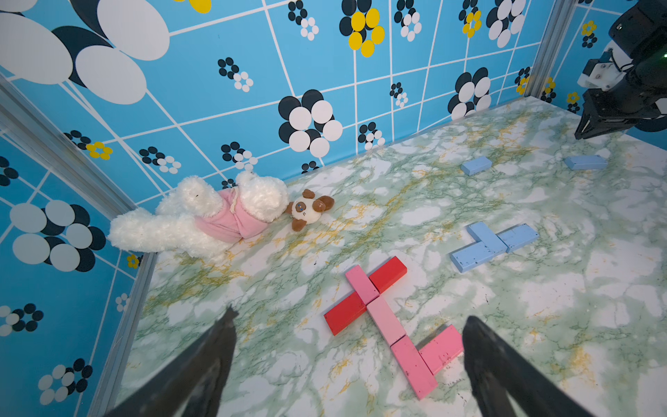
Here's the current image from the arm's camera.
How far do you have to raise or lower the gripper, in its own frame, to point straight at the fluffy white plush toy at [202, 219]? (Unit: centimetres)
12.5 cm down
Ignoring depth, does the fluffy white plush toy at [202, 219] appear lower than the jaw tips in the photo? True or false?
false
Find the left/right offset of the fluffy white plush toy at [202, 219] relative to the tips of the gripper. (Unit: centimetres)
24.2 cm to the left
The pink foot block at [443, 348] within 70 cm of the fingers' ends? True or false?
true
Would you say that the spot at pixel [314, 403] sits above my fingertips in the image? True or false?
false
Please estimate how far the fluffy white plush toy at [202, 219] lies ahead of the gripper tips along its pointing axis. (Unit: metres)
0.276 m
